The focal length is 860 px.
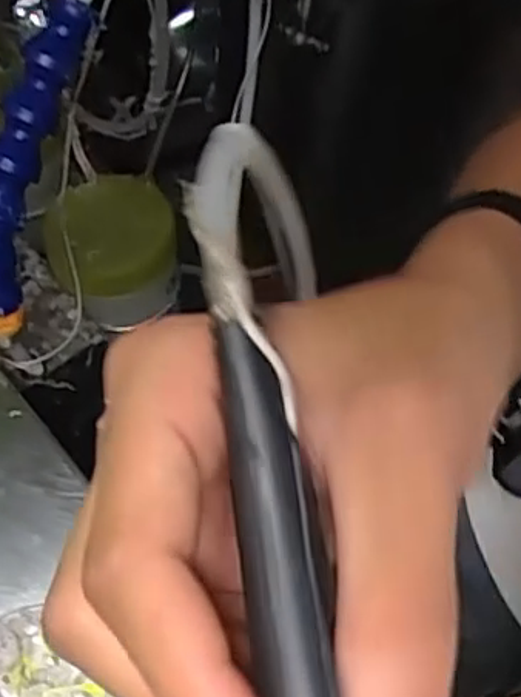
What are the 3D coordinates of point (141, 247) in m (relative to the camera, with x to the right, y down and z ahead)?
(-0.067, -0.056, 0.488)

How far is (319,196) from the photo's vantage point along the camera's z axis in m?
0.867

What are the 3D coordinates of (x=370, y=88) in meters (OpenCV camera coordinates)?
(0.100, -0.237, 0.824)

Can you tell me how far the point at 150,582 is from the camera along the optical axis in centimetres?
13.6

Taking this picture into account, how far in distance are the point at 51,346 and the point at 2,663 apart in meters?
0.204

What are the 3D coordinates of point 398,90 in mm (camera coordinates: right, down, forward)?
(124, -232, 815)

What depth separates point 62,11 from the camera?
35.6cm

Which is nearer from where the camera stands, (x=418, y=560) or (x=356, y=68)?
(x=418, y=560)

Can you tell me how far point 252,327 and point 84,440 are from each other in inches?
16.72

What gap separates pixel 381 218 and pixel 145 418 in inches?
32.22

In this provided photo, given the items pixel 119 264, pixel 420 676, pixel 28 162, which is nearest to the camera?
pixel 420 676

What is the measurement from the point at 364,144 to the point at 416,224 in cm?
16.1

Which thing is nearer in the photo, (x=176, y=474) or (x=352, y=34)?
(x=176, y=474)

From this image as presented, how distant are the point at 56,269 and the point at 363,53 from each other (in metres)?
0.452

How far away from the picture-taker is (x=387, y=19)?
0.836 m

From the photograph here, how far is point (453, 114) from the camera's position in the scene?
34.53 inches

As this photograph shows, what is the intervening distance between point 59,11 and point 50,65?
2.2cm

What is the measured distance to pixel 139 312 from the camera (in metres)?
0.515

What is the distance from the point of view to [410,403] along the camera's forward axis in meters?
0.148

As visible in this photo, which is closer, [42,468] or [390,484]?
[390,484]

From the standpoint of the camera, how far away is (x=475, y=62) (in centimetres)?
83.7

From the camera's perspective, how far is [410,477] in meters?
0.145

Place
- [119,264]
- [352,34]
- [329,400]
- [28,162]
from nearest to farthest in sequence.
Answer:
[329,400] → [28,162] → [119,264] → [352,34]
